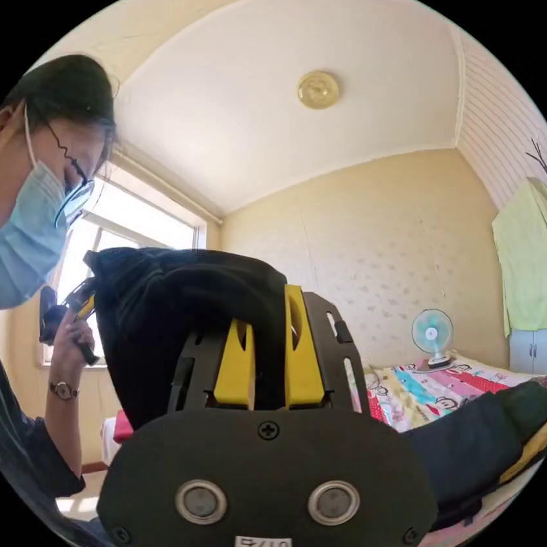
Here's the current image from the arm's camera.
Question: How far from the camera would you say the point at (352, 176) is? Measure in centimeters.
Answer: Maybe 198.5 centimeters.

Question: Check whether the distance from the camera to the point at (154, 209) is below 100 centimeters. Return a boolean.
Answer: false

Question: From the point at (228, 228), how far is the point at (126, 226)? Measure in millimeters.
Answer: Somewhere around 1509 millimeters.

